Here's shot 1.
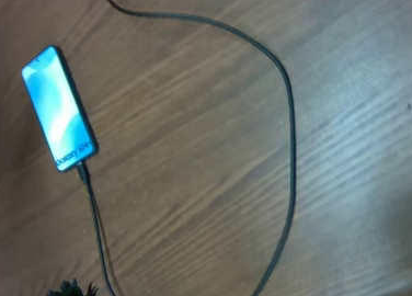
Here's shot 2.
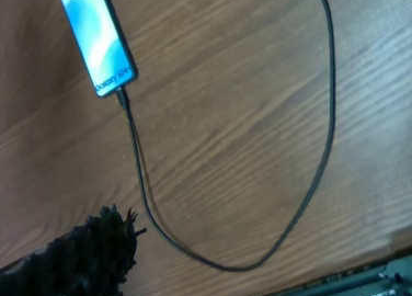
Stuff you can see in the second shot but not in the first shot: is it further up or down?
down
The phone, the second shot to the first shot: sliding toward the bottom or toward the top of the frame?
toward the bottom
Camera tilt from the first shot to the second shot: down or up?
down
